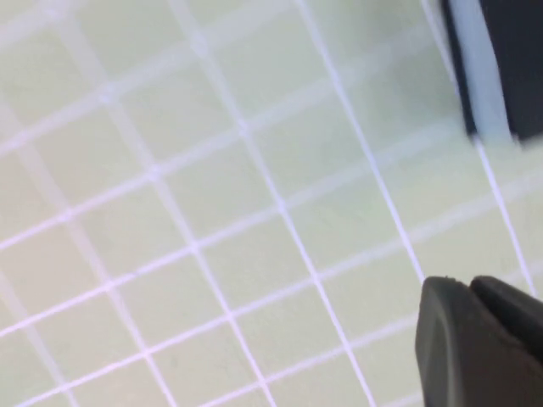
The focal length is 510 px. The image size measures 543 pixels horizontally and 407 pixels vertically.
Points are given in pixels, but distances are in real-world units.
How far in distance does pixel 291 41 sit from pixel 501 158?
113 mm

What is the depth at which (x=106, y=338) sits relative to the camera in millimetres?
268

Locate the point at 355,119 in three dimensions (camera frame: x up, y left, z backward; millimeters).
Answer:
(43, -42, -242)

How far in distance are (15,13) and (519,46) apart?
0.705 ft

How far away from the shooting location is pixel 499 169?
0.811 ft

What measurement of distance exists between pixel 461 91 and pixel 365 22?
0.180 ft

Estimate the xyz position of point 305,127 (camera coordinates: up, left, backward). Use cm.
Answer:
(4.0, -1.8, -24.4)

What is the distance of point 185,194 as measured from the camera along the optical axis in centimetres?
25.2

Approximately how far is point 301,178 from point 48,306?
0.145 m

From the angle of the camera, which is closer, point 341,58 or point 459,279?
point 341,58

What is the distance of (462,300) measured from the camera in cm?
9.8

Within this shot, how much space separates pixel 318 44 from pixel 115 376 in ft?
0.646

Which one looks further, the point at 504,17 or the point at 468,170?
the point at 468,170

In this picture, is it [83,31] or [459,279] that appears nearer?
[83,31]

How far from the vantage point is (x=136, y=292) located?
0.263 meters

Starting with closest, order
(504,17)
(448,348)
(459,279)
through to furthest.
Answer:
(448,348) → (504,17) → (459,279)

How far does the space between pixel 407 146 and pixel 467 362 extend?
18.1cm

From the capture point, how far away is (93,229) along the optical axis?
10.09 inches

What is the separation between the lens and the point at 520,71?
0.202 m

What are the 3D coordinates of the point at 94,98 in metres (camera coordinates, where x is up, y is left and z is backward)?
(0.052, 0.081, -0.242)

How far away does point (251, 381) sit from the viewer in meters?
0.272

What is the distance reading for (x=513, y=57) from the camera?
20.1 cm

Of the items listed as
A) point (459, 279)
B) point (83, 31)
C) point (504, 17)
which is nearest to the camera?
point (504, 17)
